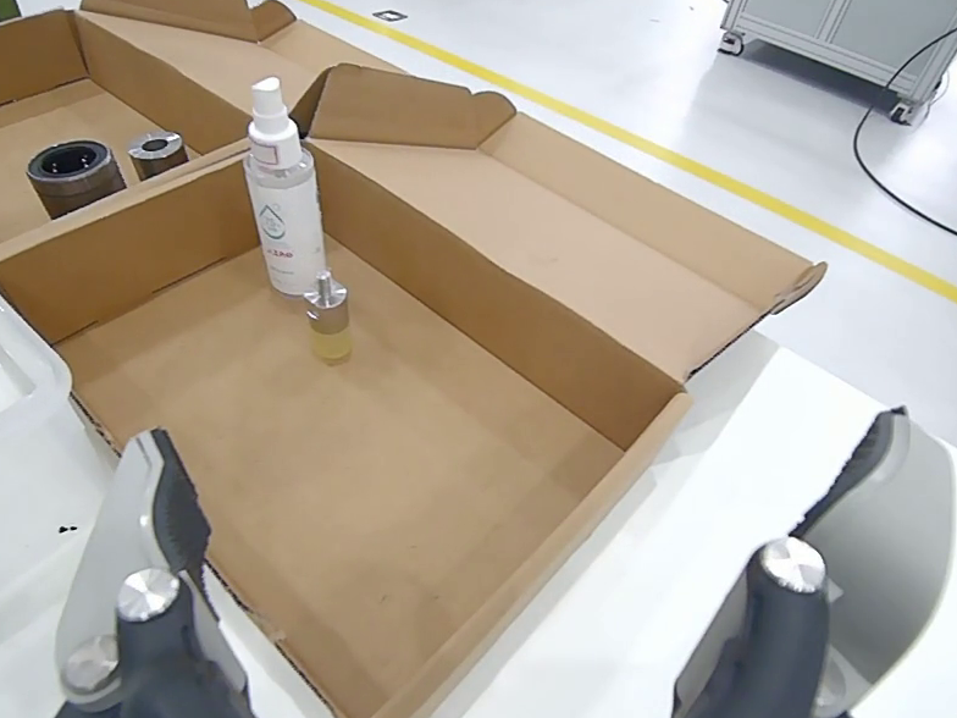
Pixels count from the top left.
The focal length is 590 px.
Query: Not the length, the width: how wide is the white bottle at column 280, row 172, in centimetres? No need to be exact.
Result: Close to 4 cm.
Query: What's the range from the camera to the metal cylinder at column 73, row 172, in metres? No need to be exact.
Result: That's 0.35 m.
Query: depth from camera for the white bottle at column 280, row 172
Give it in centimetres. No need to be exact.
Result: 33 cm, roughly.
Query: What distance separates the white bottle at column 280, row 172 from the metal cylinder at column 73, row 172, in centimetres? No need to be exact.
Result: Straight line: 14 cm.
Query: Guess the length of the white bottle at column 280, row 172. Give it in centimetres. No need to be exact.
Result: Looks like 13 cm.
